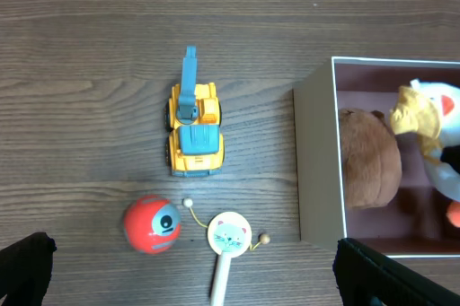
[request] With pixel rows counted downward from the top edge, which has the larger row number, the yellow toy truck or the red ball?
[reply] the red ball
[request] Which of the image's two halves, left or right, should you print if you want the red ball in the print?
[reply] left
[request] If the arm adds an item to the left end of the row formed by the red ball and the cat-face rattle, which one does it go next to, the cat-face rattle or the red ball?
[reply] the red ball
